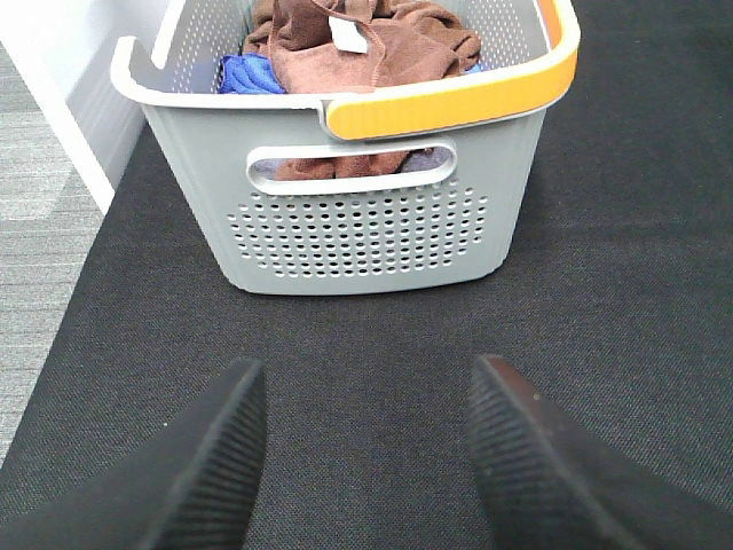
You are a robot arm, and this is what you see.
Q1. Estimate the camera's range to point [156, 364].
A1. 411 mm

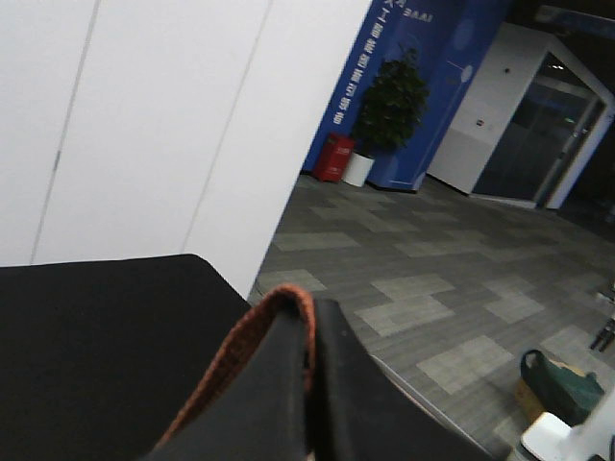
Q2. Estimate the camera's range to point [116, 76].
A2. 1010 mm

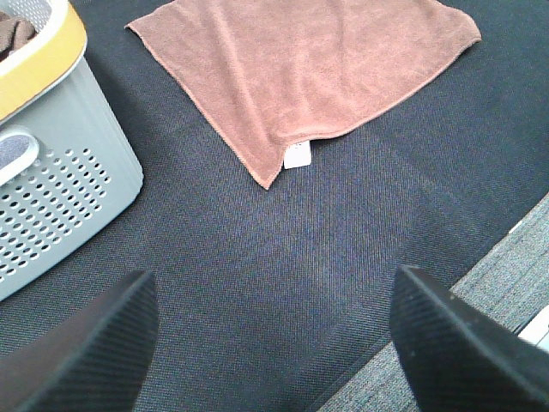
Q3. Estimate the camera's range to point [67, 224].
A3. 355 mm

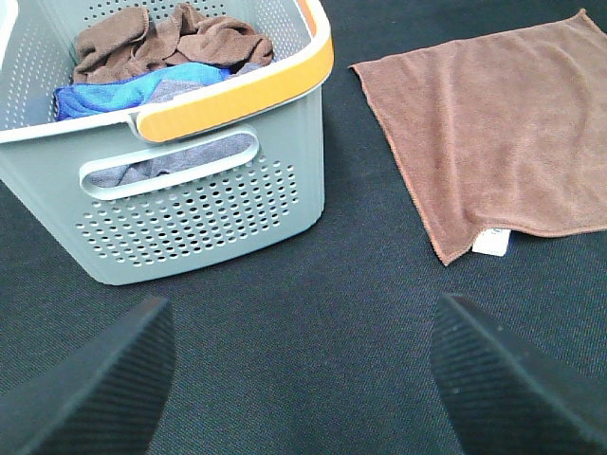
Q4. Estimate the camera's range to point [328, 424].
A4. 339 mm

